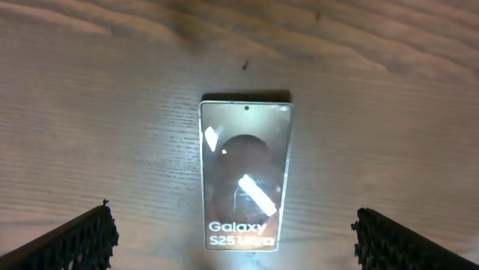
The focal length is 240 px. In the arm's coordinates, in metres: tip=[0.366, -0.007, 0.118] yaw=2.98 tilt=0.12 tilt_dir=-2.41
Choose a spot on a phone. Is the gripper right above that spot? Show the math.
Phone: pixel (245, 127)
Going straight down, the gripper lands at: (230, 126)
Gap right in the picture ≈ 0.013 m
Gap up in the picture ≈ -0.002 m
Picture right, in the arm's axes = (cos(yaw), sin(yaw)) = (cos(2.98), sin(2.98)) = (-0.987, 0.161)
Picture up, in the arm's axes = (-sin(yaw), cos(yaw)) = (-0.161, -0.987)
Move = gap right × picture right + gap up × picture up = 0.013 × (-0.987, 0.161) + (-0.002) × (-0.161, -0.987) = (-0.013, 0.004) m
Goal = tip + move = (0.366, -0.007) + (-0.013, 0.004) = (0.353, -0.003) m
Distance to move = √((-0.013)² + 0.004²) = 0.014 m
Lined up (within 0.02 m)? 0.014 < 0.02, so yes
